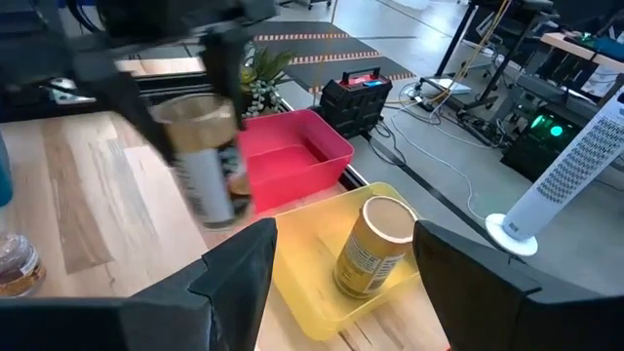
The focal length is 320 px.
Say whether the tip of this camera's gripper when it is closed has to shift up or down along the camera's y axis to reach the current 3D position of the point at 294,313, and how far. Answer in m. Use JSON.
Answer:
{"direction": "down", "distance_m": 0.124}

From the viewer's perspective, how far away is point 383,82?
210.3 centimetres

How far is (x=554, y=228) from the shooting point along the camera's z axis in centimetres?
199.8

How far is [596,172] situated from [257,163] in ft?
5.308

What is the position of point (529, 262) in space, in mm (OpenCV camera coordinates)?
(1171, 470, 1720)

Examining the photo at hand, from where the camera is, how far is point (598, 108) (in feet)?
7.350

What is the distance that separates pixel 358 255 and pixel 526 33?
9.594 feet

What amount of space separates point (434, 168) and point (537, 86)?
1.130 meters

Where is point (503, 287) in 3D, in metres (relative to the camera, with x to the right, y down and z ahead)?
(0.037, 0.022, 0.062)

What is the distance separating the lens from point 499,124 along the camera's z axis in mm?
2742

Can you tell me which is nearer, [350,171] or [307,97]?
[350,171]

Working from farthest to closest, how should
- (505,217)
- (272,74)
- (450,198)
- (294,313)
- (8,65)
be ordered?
(450,198)
(505,217)
(272,74)
(294,313)
(8,65)

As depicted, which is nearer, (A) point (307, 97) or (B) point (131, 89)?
(B) point (131, 89)

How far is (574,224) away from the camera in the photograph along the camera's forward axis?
208.4 centimetres

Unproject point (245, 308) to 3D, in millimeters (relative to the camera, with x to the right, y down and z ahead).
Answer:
(-17, 32, 77)

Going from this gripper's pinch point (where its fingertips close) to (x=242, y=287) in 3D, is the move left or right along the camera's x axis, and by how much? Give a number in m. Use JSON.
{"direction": "left", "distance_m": 0.028}

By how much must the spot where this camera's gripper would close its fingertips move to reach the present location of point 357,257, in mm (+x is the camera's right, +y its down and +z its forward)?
(31, 65, 217)

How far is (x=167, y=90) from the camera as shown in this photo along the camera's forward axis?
0.574m

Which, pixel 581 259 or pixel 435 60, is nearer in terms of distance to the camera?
pixel 581 259

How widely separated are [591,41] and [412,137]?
147.1cm

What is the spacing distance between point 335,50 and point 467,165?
6.688 feet

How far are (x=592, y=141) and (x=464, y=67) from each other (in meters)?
2.104

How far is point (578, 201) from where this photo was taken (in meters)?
2.317

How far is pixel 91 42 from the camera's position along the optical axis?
0.176 metres

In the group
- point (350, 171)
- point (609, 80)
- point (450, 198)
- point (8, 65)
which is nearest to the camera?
point (8, 65)

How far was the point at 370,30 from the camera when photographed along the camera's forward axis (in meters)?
4.405

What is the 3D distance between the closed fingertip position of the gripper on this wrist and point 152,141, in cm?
17.6
